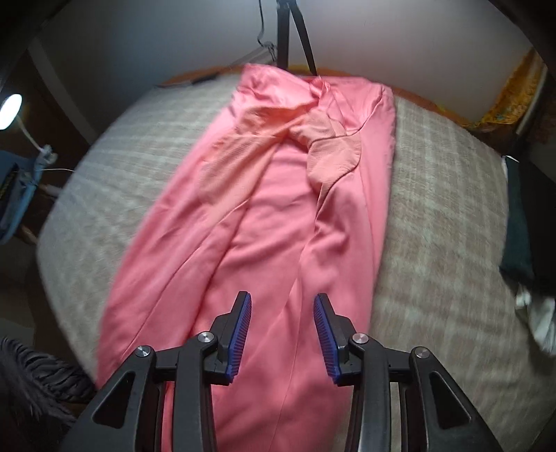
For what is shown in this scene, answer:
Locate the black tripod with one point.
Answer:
(283, 36)

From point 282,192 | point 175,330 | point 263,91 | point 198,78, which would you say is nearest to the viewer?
point 175,330

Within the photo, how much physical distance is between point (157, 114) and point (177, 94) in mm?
80

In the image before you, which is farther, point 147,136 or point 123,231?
point 147,136

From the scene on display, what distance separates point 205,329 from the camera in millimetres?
148

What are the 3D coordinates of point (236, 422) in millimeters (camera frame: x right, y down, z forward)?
(-31, 130, 112)

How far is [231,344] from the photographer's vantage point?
0.245 feet

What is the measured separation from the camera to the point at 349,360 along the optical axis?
0.068 metres

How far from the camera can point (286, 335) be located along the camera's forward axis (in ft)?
0.469

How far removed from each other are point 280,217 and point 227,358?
13.1 cm

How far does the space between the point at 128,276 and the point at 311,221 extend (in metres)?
0.182

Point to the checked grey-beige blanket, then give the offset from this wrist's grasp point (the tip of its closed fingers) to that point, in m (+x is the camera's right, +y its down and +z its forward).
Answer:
(434, 216), offset (0.150, -0.062, 0.043)

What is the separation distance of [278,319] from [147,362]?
10.3 cm

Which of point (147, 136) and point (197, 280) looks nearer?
point (197, 280)

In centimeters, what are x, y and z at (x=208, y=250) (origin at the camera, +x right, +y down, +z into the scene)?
(-5.9, 0.7, 17.1)

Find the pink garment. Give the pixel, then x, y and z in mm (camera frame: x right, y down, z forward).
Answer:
[278,216], at (-2, -22, 183)

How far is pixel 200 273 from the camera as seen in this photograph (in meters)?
0.163

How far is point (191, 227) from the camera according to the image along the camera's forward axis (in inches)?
7.19

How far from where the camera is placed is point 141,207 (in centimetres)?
21.4

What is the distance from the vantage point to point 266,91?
26.0 centimetres
